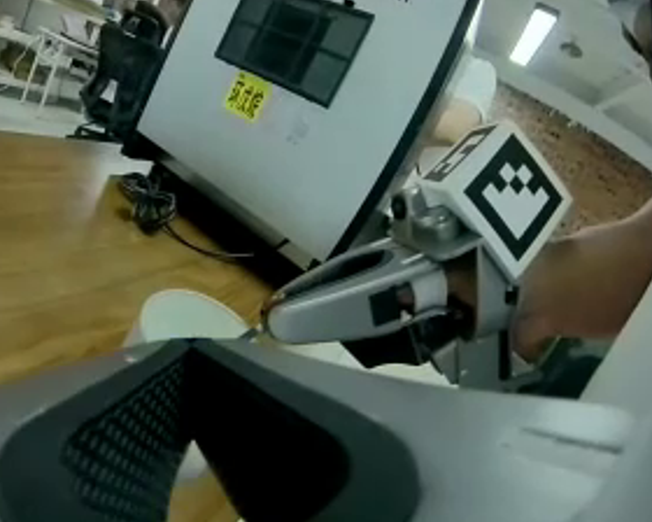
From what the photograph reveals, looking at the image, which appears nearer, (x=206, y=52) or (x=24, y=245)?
(x=24, y=245)

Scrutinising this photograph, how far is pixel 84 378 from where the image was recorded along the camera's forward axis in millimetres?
74

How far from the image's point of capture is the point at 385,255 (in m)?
0.256

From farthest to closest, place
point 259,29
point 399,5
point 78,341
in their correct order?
point 259,29 > point 399,5 > point 78,341

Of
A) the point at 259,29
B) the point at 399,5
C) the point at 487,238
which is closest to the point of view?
the point at 487,238

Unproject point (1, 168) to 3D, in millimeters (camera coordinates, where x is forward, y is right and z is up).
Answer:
(310, -408, 103)

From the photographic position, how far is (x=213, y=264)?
18.87 inches

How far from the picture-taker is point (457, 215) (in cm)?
22.4

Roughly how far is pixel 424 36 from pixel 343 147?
0.170 meters

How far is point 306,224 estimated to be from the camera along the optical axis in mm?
473

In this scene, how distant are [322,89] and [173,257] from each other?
0.295 metres

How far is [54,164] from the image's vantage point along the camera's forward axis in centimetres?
40.7

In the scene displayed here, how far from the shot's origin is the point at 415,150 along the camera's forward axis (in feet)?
1.476

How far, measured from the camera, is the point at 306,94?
0.439 m

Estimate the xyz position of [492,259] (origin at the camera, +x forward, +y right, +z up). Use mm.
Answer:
(214, 95, -2)

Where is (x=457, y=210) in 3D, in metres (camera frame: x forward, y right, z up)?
(0.217, 0.077, 0.027)

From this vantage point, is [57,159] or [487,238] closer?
[487,238]

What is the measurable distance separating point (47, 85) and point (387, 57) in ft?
10.713

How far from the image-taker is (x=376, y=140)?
432mm

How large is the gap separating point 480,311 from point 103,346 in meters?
0.271

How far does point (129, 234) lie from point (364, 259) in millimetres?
306

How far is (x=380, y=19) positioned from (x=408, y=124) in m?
0.138

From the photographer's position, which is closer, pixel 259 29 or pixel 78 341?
pixel 78 341
